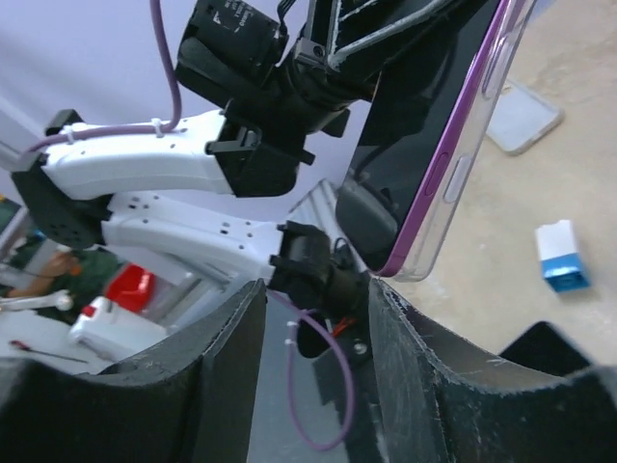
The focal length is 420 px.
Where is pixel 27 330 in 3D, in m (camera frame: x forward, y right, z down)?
(2.675, -1.790, 0.631)

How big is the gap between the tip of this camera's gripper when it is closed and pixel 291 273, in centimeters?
33.6

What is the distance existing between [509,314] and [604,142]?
216 millimetres

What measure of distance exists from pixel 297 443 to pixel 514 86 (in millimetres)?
561

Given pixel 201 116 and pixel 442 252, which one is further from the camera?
pixel 442 252

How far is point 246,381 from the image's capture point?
11.5 centimetres

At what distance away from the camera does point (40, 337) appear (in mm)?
2686

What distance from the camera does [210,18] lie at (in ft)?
0.859

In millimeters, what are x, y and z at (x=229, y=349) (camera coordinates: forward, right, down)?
(96, -18, 27)

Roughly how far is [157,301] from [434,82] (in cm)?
113.8

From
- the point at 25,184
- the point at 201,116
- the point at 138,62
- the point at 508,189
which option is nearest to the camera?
the point at 201,116

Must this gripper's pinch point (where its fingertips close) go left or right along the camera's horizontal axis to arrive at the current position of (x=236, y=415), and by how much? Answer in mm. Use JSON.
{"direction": "left", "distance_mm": 20}

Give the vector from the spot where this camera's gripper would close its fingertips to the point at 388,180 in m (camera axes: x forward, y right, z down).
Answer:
(0.034, 0.033, -0.050)

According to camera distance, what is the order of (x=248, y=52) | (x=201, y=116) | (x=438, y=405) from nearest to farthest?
(x=438, y=405), (x=248, y=52), (x=201, y=116)

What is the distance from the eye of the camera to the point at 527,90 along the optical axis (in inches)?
22.00

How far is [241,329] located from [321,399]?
0.460m

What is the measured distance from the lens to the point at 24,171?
1.263 ft

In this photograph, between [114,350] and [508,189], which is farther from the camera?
[114,350]

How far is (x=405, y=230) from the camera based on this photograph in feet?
0.542

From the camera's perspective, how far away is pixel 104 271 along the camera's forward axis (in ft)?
5.413

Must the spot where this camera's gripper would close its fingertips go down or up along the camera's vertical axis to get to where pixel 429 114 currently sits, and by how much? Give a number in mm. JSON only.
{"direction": "up", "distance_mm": 73}

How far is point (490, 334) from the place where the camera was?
0.423 meters

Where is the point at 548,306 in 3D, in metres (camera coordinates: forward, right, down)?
(0.395, 0.232, 0.072)

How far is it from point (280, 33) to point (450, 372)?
0.265 meters

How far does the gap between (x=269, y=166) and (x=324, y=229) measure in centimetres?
39.2

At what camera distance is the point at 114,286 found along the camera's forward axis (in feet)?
4.346
